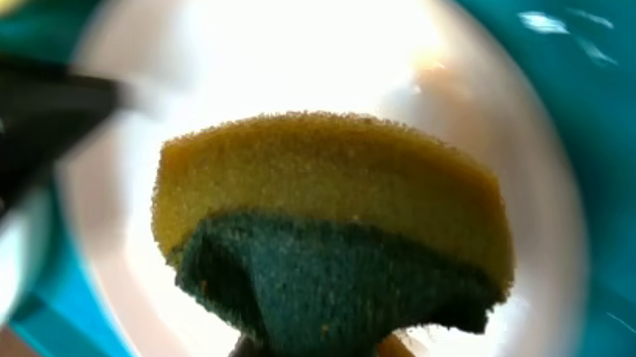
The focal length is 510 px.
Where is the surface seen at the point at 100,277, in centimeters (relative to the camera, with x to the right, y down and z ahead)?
(-9.5, 4.3, 22.0)

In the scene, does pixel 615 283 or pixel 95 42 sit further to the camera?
pixel 95 42

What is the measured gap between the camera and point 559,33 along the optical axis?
0.13 meters

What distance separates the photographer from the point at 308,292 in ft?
0.23

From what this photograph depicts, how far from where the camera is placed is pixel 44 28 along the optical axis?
0.722ft

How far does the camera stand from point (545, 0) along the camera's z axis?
0.430 feet

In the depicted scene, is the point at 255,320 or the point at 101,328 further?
the point at 101,328

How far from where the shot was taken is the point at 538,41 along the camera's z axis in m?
0.13

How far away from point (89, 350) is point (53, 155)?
0.13 metres

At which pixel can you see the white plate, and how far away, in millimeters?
(276, 42), 168 millimeters

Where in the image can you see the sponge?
[331,221]

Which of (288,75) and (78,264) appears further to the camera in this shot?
(78,264)

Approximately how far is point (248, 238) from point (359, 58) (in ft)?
0.33

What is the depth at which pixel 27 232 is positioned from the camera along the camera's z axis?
22.5 centimetres

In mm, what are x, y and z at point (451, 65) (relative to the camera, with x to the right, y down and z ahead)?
(38, -33, 144)

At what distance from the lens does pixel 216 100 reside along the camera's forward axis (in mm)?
185

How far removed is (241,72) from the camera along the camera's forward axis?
17.7cm

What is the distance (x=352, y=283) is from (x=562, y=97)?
97 millimetres

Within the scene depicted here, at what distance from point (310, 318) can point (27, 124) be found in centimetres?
13.9
